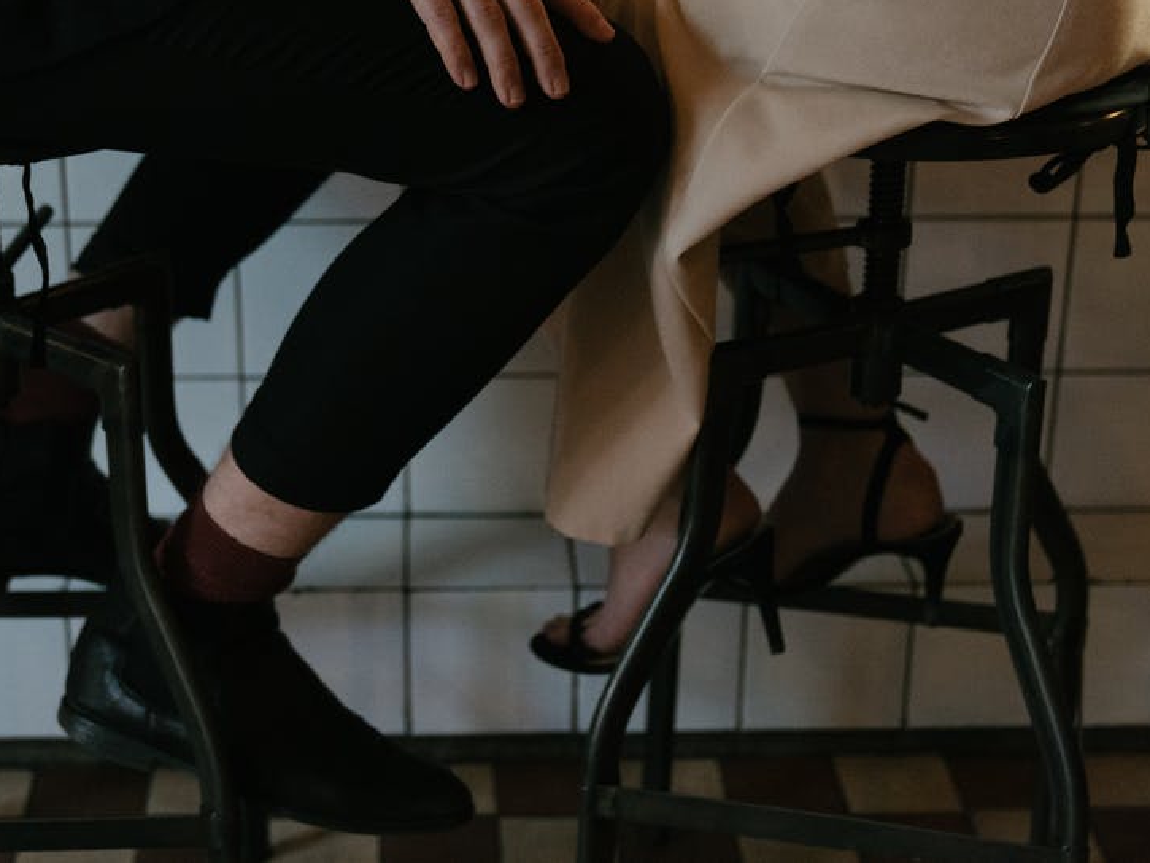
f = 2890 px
Camera-to-spot at pixel (374, 81) range? Tell me briefly.
Answer: Estimated at 5.9 feet.
how far away is the maroon sock @ (218, 561) from the black trousers @ (370, 116)
Tell me briefly.
Answer: 1.1 feet or so.
How far is the black leather shoe @ (256, 723) from where the picture was taken? Tell me briefly.
Answer: I'd estimate 6.5 feet.
